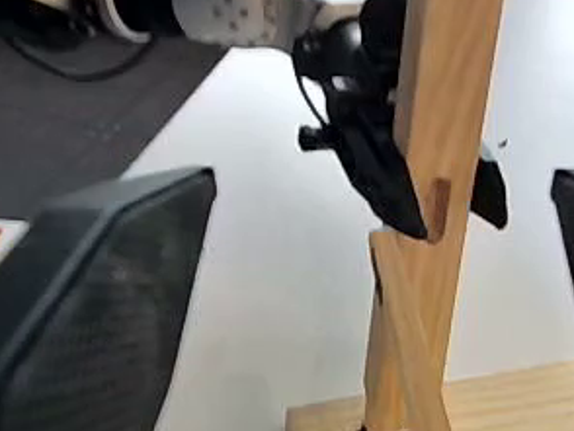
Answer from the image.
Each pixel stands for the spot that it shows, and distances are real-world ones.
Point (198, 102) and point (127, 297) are forty-eight centimetres apart.
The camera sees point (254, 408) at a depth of thirty-four centimetres.
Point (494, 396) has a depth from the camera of thirty-three centimetres.
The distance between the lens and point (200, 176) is ten centimetres.
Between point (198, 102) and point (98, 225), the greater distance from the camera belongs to point (198, 102).
